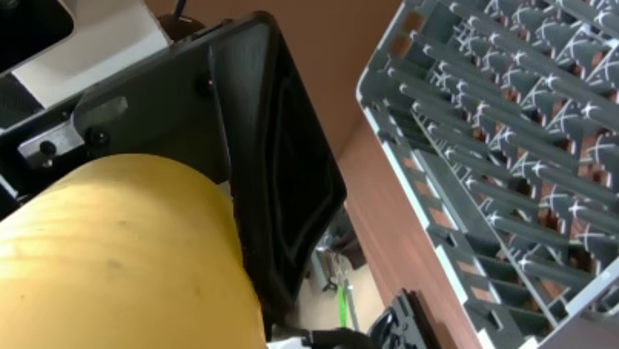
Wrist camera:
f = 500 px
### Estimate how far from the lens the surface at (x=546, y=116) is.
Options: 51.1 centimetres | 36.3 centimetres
51.1 centimetres

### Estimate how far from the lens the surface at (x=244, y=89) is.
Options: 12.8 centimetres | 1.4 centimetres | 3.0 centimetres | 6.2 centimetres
12.8 centimetres

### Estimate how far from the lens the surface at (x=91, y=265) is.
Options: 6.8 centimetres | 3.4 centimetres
6.8 centimetres

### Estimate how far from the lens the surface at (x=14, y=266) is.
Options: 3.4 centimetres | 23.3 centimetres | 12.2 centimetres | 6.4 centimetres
6.4 centimetres

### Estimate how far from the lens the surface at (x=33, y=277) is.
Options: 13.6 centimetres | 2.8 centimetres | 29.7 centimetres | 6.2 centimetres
6.2 centimetres

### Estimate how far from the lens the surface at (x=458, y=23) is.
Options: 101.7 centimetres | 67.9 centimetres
67.9 centimetres

